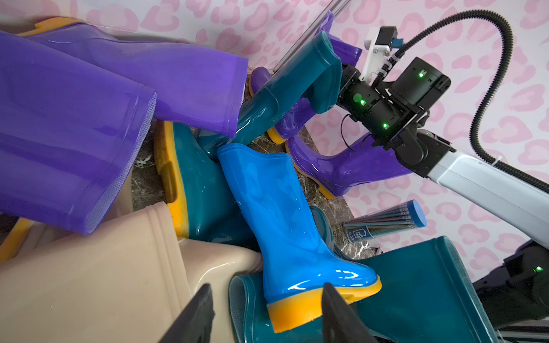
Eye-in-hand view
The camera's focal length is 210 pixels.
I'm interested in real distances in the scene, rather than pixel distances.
### how far apart the spot at pixel [183, 299] and the spot at pixel [144, 323]
Answer in a sentence.
The actual distance between the spot at pixel [183, 299] and the spot at pixel [144, 323] is close to 1.3 in.

### Which has the lower depth value, the spot at pixel [144, 323] or the spot at pixel [155, 76]? Answer in a sentence.
Of the spot at pixel [144, 323] and the spot at pixel [155, 76], the lower depth value goes to the spot at pixel [144, 323].

### depth of the spot at pixel [500, 190]
Answer in a sentence.
From where the picture was taken, the spot at pixel [500, 190] is about 12.2 in away.

### what depth is the spot at pixel [329, 215] at
Answer in a sentence.
Along the camera's viewing axis, the spot at pixel [329, 215] is 25.2 in out.

### Is the gap between the camera and the spot at pixel [266, 341] smaller than 20 in?
Yes

